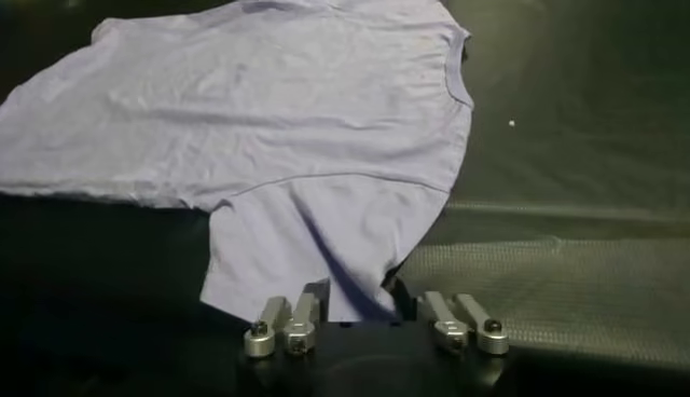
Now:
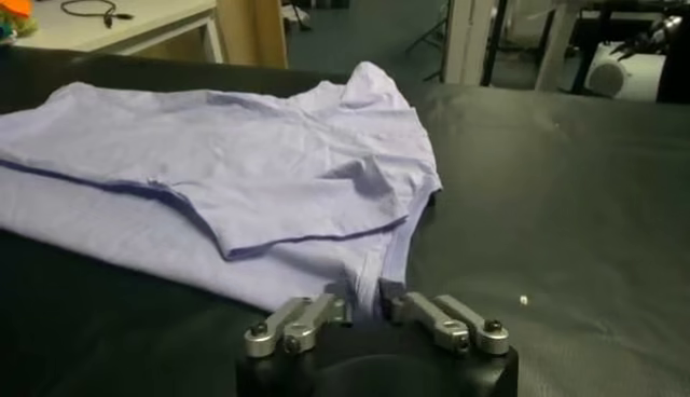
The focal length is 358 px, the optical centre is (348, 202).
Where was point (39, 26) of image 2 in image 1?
out of view
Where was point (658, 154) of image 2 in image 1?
[606, 17]
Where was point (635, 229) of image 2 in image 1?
[584, 75]
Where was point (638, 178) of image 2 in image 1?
[589, 38]
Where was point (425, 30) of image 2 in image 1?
out of view
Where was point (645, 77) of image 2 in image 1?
out of view
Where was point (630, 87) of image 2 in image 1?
out of view
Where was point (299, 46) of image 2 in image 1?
out of view
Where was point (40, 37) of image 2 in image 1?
out of view
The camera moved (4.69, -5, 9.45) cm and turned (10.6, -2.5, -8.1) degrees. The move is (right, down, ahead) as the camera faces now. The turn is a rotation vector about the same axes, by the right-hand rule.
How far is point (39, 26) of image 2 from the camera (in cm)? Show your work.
Match in image 1: out of view, so can't triangulate
Depth ≈ 89.7 cm
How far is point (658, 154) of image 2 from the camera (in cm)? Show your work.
Match in image 1: (606, 17)
Lens distortion: small
Without the rotation = (606, 17) rotated by (-10.6, 2.5, 8.1) degrees = (631, 126)
Parallax in y = 126 − 154 = -28 px
Pixels from centre = 126 − 202 = -76 px
Depth = (focal length × move down − pixels from centre × move ahead) / parallax = (358 × (-5) − (-76) × 9.45) / (-28) = (-1790 − (-718.2)) / (-28) = -1071.8 / (-28) = 38.3 cm
